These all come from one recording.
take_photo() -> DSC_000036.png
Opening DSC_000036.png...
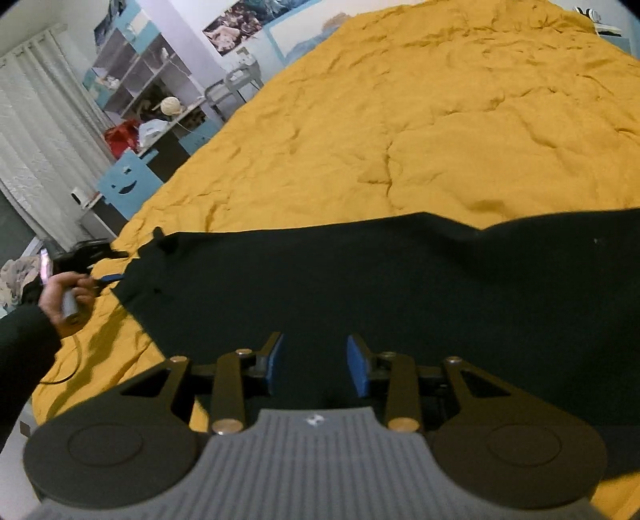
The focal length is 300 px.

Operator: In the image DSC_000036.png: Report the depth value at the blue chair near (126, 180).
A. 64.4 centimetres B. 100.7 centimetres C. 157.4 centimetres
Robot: C
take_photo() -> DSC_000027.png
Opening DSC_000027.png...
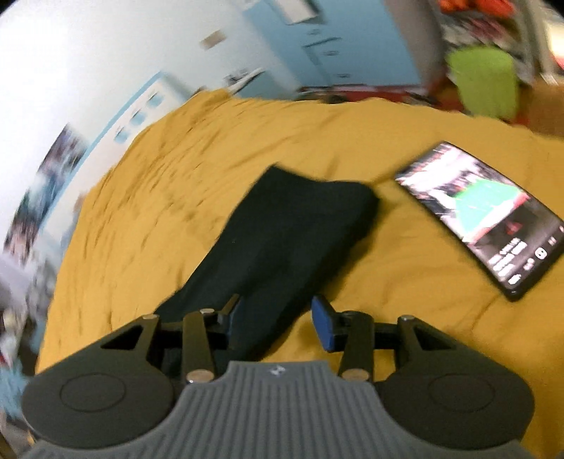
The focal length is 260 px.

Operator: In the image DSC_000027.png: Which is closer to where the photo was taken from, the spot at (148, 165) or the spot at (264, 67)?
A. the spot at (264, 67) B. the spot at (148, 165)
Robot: B
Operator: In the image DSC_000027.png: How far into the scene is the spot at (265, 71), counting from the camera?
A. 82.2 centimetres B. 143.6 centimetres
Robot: B
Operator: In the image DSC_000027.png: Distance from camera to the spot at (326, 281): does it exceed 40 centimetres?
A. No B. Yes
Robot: A
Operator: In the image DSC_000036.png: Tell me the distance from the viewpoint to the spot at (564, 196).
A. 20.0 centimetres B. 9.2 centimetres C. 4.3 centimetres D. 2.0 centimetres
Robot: A
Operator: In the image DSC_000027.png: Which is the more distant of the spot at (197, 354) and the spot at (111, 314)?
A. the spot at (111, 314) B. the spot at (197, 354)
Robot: A
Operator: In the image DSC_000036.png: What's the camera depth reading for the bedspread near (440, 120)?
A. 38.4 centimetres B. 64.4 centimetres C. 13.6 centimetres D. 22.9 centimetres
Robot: A
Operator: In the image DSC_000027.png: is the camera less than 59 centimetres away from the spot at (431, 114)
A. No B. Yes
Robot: B
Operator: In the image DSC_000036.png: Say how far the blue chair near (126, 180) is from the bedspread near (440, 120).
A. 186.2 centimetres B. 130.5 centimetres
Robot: A
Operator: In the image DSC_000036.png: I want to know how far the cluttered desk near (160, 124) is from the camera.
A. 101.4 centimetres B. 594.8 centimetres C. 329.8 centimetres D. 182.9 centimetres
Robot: D
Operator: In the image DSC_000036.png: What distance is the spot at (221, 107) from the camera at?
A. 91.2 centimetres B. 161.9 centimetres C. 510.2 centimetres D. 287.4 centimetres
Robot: B
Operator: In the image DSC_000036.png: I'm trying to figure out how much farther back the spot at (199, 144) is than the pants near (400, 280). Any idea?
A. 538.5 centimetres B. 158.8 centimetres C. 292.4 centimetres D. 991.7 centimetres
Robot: B
